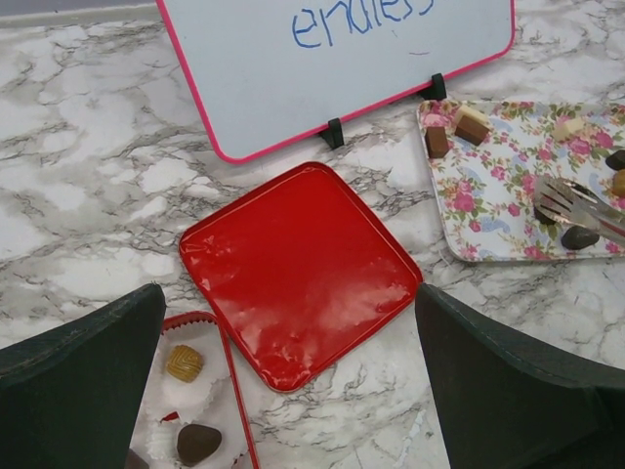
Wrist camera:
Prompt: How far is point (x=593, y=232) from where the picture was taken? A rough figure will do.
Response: 0.40 meters

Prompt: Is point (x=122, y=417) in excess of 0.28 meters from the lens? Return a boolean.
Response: false

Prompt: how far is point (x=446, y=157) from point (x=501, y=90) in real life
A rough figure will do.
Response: 0.15 meters

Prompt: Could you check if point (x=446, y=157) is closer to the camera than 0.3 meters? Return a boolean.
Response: false

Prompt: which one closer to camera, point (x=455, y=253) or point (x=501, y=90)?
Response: point (x=455, y=253)

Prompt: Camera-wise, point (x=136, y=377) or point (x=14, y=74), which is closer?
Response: point (x=136, y=377)

